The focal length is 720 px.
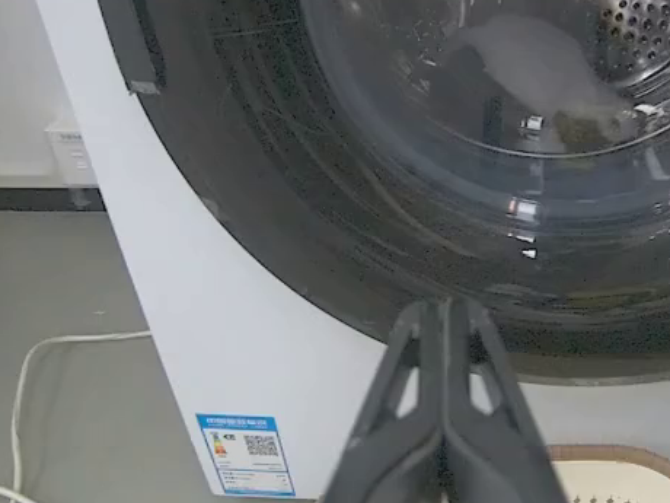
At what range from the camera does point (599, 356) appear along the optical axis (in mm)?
436

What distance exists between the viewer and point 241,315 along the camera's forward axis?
541mm

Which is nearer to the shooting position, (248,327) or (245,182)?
(245,182)

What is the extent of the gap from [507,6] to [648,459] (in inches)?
13.22

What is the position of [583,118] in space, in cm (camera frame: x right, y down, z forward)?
(15.7, -8.4, 43.7)

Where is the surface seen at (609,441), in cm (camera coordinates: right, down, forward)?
(21.8, 15.3, 54.0)

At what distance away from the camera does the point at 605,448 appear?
1.661ft

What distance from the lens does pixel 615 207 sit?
435 millimetres

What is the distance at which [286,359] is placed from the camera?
560mm

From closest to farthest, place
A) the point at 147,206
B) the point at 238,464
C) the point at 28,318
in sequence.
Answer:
the point at 147,206 → the point at 238,464 → the point at 28,318

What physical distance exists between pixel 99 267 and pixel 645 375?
86.4 centimetres

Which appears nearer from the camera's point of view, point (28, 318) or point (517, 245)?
point (517, 245)

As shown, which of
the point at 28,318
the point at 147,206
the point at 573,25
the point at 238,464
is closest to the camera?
the point at 573,25

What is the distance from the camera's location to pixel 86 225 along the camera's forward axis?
1.218m

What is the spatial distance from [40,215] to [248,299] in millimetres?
853

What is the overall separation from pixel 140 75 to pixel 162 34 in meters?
0.025

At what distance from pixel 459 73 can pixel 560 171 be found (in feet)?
0.299

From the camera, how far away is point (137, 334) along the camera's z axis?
95.8cm

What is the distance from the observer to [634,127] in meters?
0.430

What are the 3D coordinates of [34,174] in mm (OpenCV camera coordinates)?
(-478, -123, 1243)

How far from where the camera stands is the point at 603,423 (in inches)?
20.90

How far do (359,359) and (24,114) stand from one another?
2.805ft
